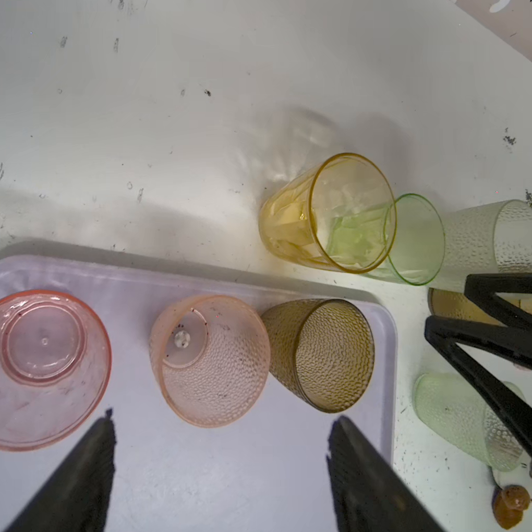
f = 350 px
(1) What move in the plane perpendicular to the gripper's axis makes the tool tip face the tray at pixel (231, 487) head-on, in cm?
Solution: Needs 1 cm right and 22 cm down to point at the tray at pixel (231, 487).
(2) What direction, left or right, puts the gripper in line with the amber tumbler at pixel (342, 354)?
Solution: Easy: right.
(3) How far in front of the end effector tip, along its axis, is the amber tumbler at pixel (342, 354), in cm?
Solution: Close to 15 cm.
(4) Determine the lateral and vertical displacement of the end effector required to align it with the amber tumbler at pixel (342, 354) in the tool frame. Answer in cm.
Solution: The alignment correction needed for the amber tumbler at pixel (342, 354) in the gripper frame is 10 cm right and 12 cm down.
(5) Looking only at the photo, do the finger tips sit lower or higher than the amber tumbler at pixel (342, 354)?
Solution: The finger tips are lower in the photo.
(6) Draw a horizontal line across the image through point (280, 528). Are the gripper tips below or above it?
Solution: The gripper tips appear above point (280, 528) in the image.
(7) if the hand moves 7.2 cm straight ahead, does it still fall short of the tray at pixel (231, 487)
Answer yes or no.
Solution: Yes.
